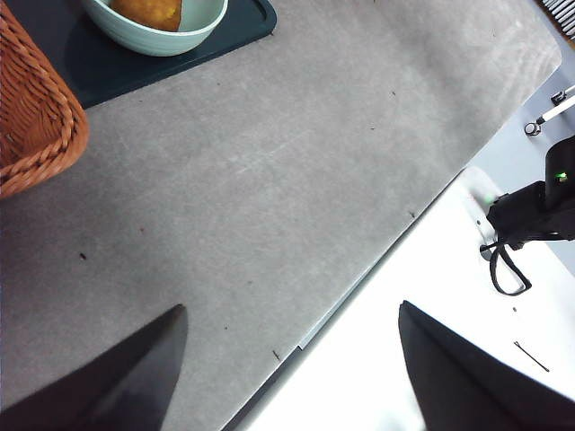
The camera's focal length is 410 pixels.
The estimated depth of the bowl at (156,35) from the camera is 30.8 cm.
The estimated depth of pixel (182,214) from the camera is 32.6 cm.
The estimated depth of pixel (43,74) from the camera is 24.9 cm.
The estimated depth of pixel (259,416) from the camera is 30.0 cm.
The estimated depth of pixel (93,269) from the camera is 28.3 cm.
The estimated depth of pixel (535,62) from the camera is 72.5 cm.
